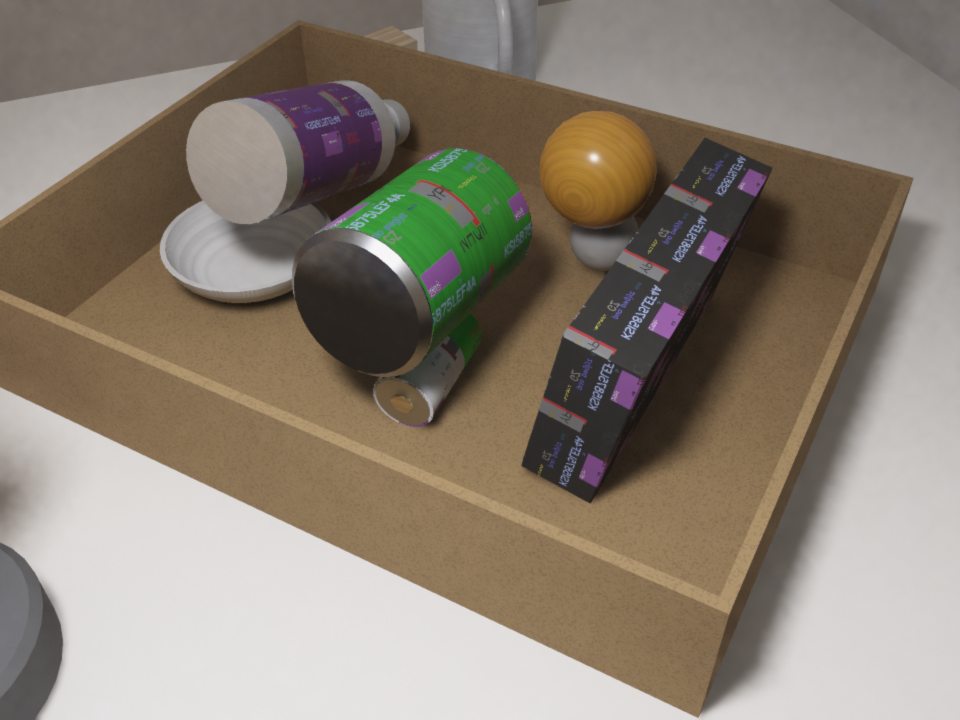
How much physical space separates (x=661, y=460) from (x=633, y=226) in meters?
0.150

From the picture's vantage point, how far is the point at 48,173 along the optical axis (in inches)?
26.78

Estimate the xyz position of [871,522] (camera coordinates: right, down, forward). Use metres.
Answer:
(0.180, 0.075, 0.465)

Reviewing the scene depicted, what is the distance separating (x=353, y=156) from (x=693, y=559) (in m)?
0.282

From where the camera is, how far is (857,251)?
572 mm

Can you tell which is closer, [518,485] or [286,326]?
[518,485]

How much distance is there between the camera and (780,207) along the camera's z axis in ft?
1.899

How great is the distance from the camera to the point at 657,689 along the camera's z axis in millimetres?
399

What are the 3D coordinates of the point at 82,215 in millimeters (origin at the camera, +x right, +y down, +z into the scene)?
(-219, -79, 556)

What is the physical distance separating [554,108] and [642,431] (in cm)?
22.0

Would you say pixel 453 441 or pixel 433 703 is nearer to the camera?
pixel 433 703

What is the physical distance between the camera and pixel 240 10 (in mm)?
1042

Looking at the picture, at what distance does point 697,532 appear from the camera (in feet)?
1.505

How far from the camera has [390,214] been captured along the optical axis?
0.444 m

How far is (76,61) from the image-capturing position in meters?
1.016

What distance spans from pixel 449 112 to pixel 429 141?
0.031 m

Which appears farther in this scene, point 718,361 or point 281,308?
point 281,308
